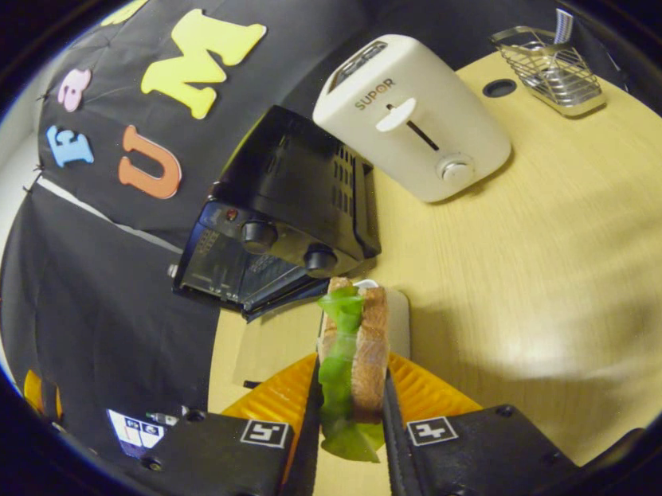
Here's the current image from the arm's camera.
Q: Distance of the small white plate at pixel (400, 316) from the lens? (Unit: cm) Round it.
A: 19 cm.
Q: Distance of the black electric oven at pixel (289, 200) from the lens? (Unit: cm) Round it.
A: 23 cm.
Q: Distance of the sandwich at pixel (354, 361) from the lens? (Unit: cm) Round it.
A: 10 cm.
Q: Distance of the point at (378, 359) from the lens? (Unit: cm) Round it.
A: 10 cm.
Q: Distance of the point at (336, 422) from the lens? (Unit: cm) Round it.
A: 9 cm.
